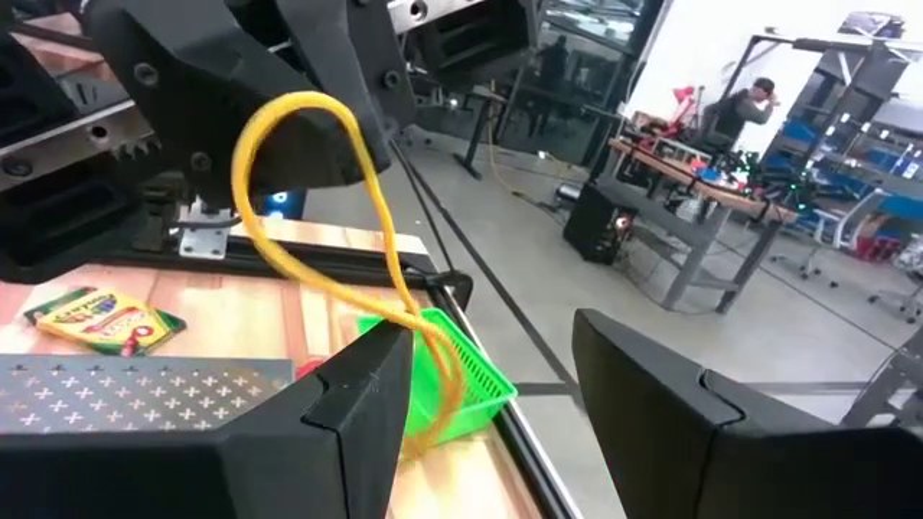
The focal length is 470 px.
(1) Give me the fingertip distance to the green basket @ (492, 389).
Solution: 40.0 centimetres
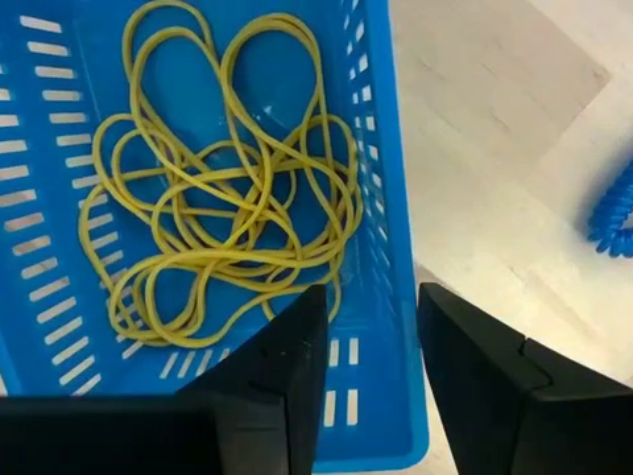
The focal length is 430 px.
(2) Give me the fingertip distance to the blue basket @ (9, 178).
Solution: 10.9 centimetres
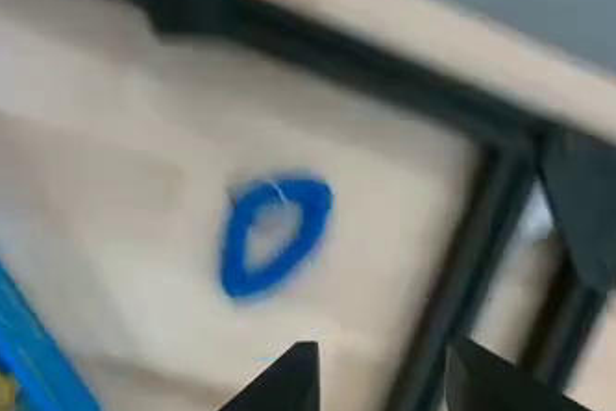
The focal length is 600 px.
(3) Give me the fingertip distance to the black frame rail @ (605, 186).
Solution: 18.0 centimetres
